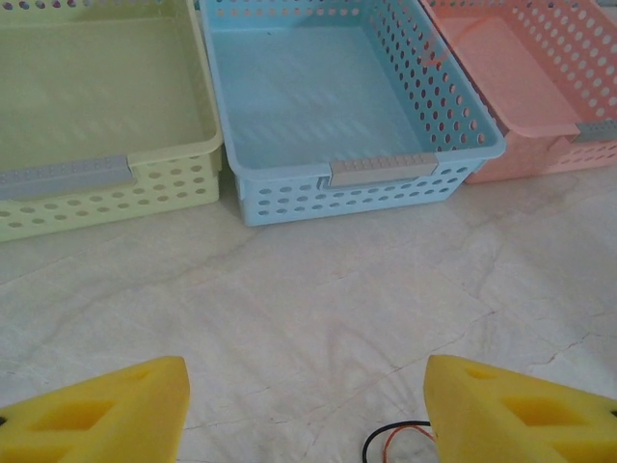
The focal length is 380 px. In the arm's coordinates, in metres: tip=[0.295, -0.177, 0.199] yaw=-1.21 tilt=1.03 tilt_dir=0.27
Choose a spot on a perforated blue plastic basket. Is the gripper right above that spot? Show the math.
Perforated blue plastic basket: pixel (455, 108)
Spot straight below the gripper: (263, 434)
Error right in the picture ≈ 0.151 m
Error up in the picture ≈ 0.249 m
Picture right, in the arm's axes = (cos(yaw), sin(yaw)) = (cos(-1.21), sin(-1.21)) = (0.353, -0.936)
Picture up, in the arm's axes = (-sin(yaw), cos(yaw)) = (0.936, 0.353)
Move = error right × picture right + error up × picture up = 0.151 × (0.353, -0.936) + 0.249 × (0.936, 0.353) = (0.286, -0.053) m
Goal = tip + move = (0.295, -0.177) + (0.286, -0.053) = (0.581, -0.230) m
Length of the move = √(0.286² + (-0.053)²) = 0.291 m
Lined up (within 0.02 m)? 0.291 ≥ 0.02, so no
